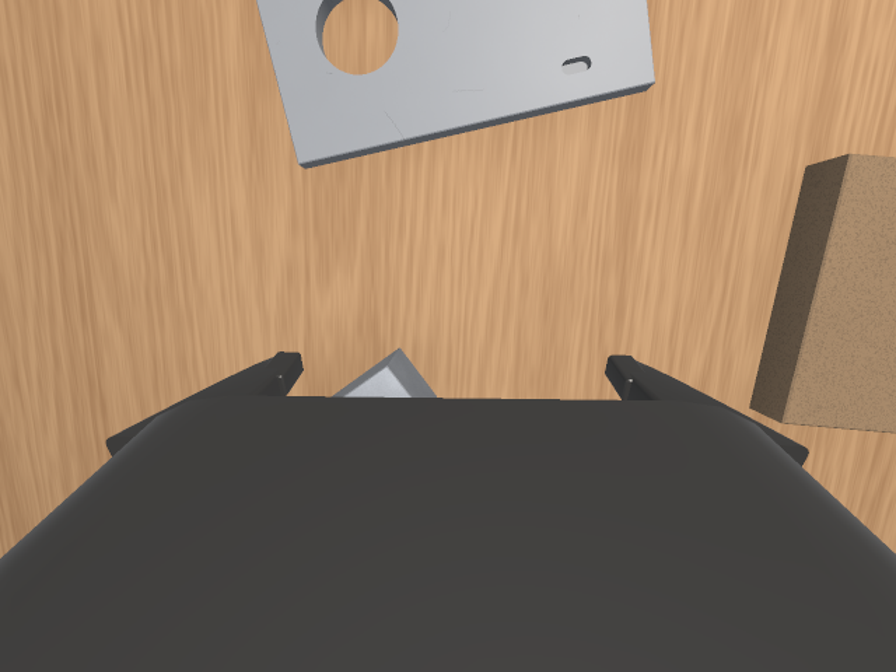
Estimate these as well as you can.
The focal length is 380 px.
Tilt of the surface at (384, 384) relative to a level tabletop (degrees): 0
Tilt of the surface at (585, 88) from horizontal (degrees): 1
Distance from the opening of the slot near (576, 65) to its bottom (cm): 0.5
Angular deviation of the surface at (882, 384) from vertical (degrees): 90
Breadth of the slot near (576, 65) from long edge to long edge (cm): 0.6
